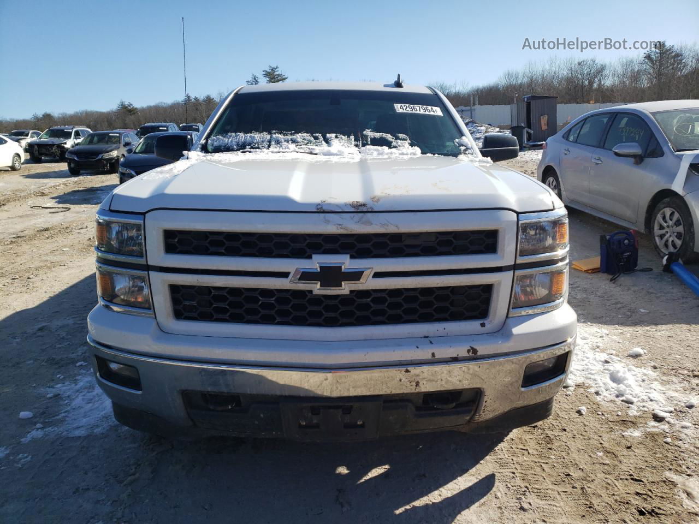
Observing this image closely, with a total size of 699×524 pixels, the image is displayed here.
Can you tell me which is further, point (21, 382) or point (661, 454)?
point (21, 382)

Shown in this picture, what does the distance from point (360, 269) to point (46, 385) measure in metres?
2.58

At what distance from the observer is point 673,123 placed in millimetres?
6090

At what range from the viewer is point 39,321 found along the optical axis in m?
4.66

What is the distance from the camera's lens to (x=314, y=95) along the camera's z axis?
3.82 m

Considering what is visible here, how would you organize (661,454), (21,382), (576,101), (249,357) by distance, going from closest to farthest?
(249,357) < (661,454) < (21,382) < (576,101)

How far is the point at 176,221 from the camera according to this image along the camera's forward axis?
2055 mm

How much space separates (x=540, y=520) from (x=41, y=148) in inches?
1148

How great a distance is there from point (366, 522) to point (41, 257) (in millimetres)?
6661

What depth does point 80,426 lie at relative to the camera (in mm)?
2953

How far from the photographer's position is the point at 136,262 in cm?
213

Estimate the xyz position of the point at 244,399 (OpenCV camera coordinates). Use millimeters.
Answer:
(-412, 539, 2074)

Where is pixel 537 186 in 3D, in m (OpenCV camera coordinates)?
(0.86, -0.34, 2.40)

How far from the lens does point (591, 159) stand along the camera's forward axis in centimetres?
705

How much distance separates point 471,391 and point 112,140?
20.8 metres

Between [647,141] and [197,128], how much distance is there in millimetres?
5570

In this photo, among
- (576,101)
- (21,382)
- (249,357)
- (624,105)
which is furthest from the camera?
(576,101)

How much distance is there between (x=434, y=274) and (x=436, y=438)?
116cm

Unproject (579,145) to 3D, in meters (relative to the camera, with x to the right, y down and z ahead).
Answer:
(3.26, -1.65, 7.48)

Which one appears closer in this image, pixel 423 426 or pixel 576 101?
pixel 423 426

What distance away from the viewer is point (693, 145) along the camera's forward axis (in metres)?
5.78

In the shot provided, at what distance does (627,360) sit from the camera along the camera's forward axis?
369cm

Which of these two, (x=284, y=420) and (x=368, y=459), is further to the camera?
(x=368, y=459)
